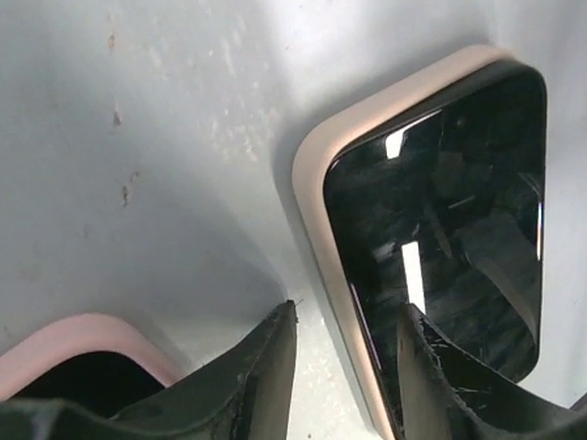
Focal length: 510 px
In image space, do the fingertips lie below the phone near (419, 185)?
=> Yes.
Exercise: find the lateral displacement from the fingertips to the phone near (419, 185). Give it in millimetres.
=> Probably 21 mm to the right.
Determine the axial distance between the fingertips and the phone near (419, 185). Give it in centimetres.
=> The phone near (419, 185) is 2.2 cm ahead.
